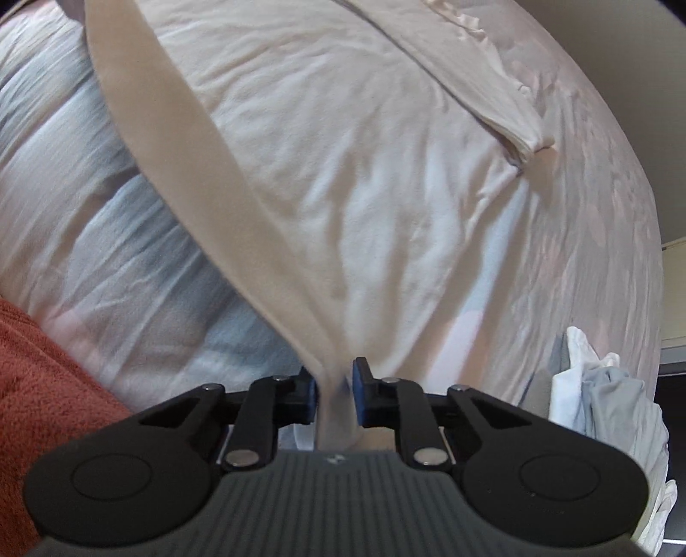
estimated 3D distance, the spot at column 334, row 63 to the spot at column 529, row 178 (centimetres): 24
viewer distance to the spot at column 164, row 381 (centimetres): 16
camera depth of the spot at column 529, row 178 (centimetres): 30
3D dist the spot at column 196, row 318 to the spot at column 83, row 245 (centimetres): 9
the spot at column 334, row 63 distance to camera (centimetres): 23
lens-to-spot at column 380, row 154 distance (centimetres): 23
